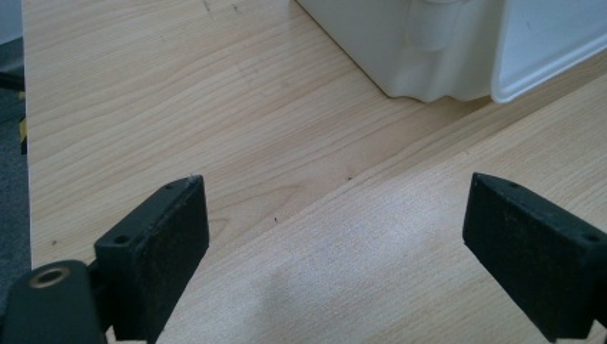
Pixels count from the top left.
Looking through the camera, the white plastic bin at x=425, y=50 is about 0.148 metres away.
